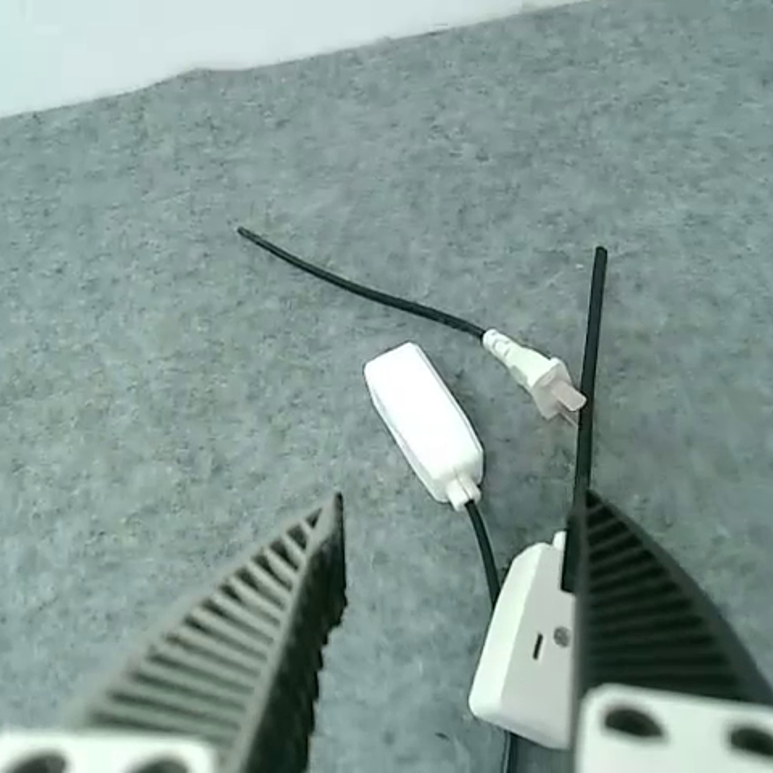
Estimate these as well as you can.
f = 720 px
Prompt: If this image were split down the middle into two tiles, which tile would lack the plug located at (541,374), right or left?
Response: left

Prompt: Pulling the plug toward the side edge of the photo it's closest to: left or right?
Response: right

